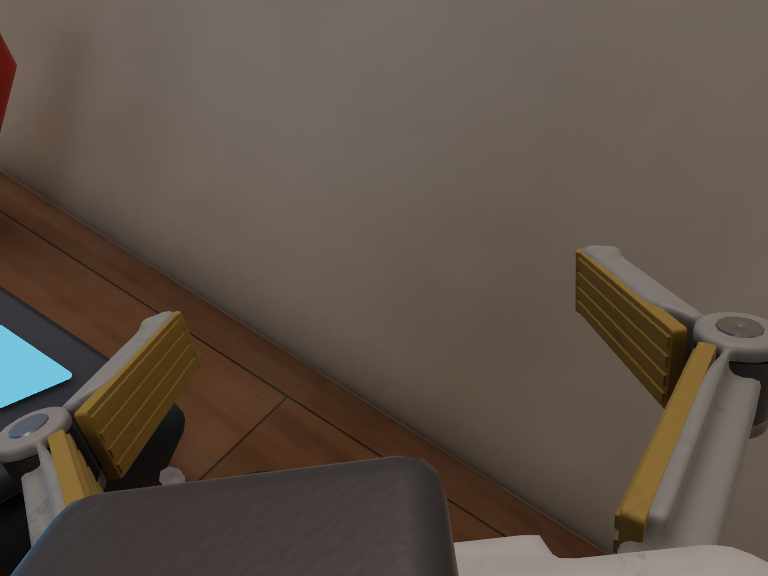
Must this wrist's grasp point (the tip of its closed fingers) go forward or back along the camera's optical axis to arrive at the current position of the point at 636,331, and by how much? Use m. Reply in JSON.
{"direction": "back", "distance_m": 0.047}

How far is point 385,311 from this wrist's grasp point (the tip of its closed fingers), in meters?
0.19

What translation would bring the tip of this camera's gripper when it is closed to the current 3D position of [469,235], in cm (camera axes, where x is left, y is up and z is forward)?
(-6.4, 4.6, 16.1)

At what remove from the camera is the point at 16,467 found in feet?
0.37

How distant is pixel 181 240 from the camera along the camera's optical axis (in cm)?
39.0

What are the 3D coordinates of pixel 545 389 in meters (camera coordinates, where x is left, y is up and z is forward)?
(-0.119, -0.075, 0.341)

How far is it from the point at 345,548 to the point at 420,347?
1.087 feet

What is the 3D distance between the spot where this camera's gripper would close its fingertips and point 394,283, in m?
0.18

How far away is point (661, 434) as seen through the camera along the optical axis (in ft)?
0.27

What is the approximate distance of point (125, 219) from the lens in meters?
0.40

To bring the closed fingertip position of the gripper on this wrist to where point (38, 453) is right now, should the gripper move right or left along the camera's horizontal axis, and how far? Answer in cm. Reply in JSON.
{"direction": "left", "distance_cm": 7.8}

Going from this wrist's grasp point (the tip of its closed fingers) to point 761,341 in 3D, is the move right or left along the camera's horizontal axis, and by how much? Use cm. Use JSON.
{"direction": "right", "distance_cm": 8.3}

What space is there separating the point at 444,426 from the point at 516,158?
0.684 feet

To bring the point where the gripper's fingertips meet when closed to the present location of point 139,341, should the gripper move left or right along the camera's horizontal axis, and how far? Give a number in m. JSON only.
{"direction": "left", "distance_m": 0.078}

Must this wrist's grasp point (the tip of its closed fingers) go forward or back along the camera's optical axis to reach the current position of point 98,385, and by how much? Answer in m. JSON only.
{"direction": "back", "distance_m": 0.042}

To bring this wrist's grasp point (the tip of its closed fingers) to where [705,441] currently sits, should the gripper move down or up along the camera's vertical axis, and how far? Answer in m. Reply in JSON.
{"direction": "down", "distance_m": 0.020}

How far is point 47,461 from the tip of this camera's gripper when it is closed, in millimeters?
105

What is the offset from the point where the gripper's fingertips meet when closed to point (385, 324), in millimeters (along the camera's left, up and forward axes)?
(-4, -21, 188)

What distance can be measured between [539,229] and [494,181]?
4.6 centimetres

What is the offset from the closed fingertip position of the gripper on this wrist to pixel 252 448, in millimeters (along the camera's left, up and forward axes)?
(73, -84, 91)
